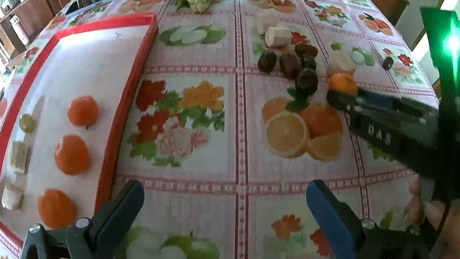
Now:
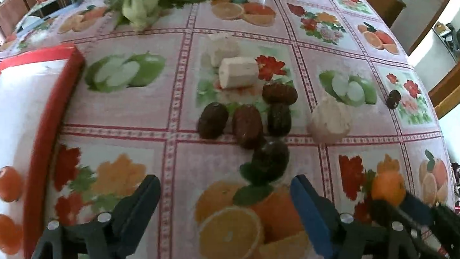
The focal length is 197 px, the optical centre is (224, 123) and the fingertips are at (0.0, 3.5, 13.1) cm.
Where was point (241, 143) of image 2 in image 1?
[287, 75]
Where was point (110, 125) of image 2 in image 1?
[190, 65]
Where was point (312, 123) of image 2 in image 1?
[329, 66]
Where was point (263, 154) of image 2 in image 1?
[303, 76]
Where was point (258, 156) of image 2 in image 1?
[300, 78]
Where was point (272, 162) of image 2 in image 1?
[309, 81]
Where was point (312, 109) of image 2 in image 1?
[328, 62]
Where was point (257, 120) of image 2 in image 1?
[296, 61]
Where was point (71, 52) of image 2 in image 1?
[152, 19]
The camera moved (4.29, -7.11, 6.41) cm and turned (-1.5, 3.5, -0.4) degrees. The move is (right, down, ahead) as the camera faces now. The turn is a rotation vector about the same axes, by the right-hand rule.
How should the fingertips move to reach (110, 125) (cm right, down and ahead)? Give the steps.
Same point in image 1: (190, 65)
Lens distortion: too large to triangulate
Depth ≈ 13.9 cm
Right of the camera ≈ -9.2 cm
Down from the camera ≈ 0.2 cm
From the fingertips = (right, down, depth) - fingertips = (-9.2, 0.2, 13.9) - (0.0, 3.5, 13.1) = (-9.2, -3.3, 0.8) cm
Would the fingertips close on that exact spot? no
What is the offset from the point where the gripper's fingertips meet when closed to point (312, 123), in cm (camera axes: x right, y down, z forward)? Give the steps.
Same point in image 1: (329, 66)
Lens distortion: too large to triangulate
Depth ≈ 14.1 cm
Right of the camera ≈ 6.7 cm
Down from the camera ≈ 0.0 cm
From the fingertips = (right, down, depth) - fingertips = (6.7, 0.0, 14.1) - (0.0, 3.5, 13.1) = (6.7, -3.5, 1.0) cm
Would the fingertips close on that exact spot? no
